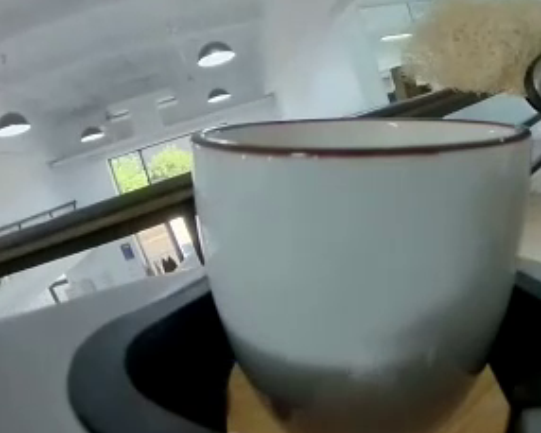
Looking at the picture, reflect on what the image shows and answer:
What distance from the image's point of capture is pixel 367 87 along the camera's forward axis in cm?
331.5

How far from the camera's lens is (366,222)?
2.08 inches

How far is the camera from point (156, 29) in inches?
167.17

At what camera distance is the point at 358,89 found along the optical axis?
131.39 inches

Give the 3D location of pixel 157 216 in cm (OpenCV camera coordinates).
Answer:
(-22.8, 0.6, 60.6)

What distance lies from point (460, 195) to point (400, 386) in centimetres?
6.0

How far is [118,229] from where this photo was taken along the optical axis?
0.600 meters

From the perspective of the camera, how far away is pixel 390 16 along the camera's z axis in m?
3.251

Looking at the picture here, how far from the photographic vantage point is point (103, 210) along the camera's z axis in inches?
22.93

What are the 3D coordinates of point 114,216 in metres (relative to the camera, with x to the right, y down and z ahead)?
(-0.312, 0.012, 0.586)

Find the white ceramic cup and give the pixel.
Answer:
(362, 256)

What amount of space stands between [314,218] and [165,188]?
58.7 cm

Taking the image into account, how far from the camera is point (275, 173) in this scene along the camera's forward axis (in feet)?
0.184
